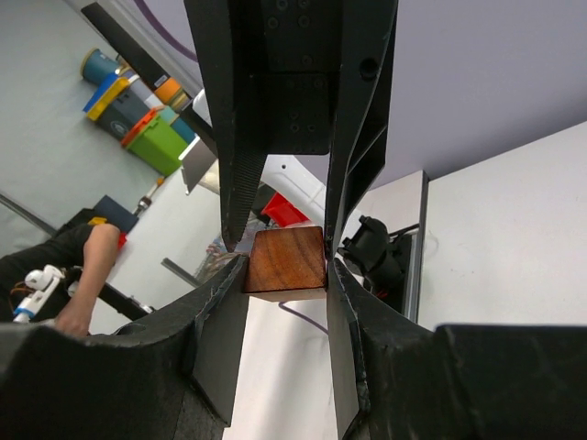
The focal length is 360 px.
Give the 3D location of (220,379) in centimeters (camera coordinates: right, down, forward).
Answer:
(-2.1, 4.2, 9.3)

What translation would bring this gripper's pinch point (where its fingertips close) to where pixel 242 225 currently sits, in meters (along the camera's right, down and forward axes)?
(-0.023, -0.015, 0.026)

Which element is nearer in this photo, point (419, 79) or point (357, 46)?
point (357, 46)

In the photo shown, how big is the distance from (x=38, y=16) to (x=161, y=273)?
1947 mm

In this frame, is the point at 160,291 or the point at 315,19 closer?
the point at 315,19

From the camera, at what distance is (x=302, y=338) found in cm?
74.4

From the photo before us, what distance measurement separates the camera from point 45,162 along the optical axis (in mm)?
2363

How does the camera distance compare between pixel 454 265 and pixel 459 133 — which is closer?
pixel 454 265

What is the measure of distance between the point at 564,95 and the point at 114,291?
116.3cm

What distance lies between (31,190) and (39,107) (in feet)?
1.853

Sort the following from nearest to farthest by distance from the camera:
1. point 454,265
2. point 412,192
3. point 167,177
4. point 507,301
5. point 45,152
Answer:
point 507,301, point 454,265, point 412,192, point 45,152, point 167,177

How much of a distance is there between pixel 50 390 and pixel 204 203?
288.8 cm

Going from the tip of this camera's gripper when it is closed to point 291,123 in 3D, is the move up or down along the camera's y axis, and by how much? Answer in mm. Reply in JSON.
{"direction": "up", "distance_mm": 71}

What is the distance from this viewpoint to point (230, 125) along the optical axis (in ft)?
0.517

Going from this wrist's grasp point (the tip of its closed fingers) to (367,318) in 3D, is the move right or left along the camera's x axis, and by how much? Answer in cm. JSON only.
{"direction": "right", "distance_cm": 2.1}

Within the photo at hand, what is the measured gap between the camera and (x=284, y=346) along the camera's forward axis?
76.5cm

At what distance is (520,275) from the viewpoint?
1.678 ft

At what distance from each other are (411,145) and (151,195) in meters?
2.355

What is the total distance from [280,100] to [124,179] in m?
2.771

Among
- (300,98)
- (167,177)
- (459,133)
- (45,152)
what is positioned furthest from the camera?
(167,177)

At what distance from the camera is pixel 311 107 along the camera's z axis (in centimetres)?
19.3

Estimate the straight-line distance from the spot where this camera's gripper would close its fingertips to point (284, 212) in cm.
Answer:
93.4

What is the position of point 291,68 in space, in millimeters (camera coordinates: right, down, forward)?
(-5, -75, 179)

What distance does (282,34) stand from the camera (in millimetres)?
168

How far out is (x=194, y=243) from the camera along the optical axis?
8.902 feet

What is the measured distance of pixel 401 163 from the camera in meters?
0.842

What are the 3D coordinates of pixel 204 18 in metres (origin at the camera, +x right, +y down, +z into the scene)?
(-0.040, -0.083, 0.148)
